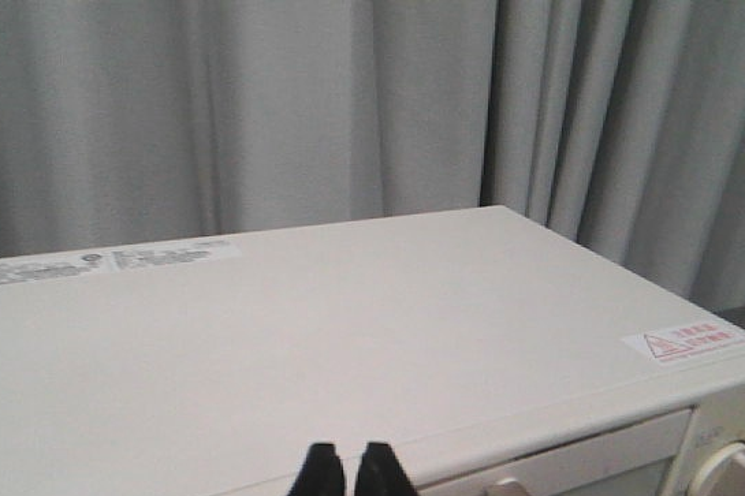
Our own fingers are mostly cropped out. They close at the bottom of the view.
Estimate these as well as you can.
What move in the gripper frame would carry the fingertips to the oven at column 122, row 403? 7 cm to the left / 4 cm down / 10 cm forward.
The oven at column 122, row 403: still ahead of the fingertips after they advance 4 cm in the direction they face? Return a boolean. True
